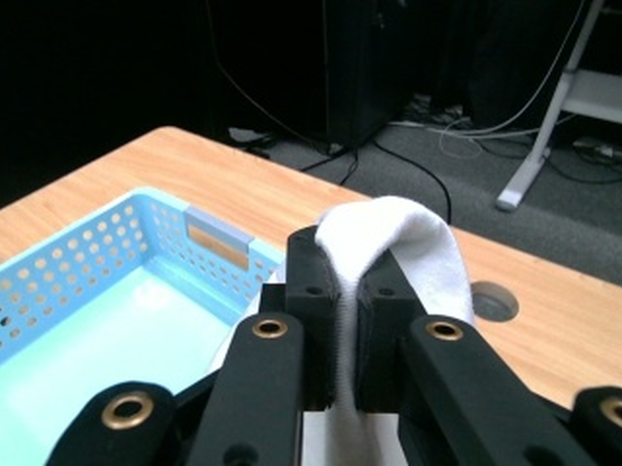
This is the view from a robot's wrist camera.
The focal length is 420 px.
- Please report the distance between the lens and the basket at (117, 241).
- Approx. 39.9 centimeters
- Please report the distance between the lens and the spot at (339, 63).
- Approx. 143.4 centimeters
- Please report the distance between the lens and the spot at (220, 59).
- Approx. 155.6 centimeters
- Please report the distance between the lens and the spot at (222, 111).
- Approx. 165.2 centimeters
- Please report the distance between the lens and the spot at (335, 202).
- Approx. 51.9 centimeters
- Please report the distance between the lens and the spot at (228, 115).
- Approx. 170.4 centimeters
